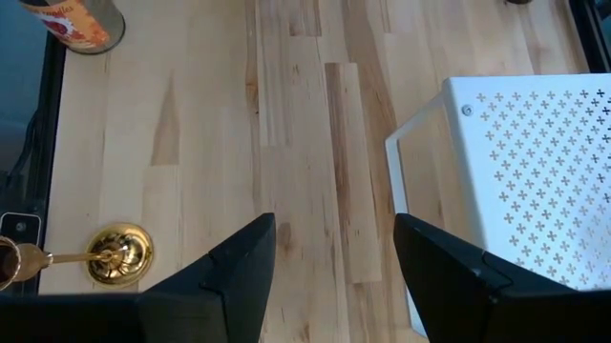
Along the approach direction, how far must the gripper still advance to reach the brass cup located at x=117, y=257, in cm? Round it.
16

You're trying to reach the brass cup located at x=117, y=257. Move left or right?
left

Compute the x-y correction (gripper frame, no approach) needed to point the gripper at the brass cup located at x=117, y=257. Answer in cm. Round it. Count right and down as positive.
(-21, 14)

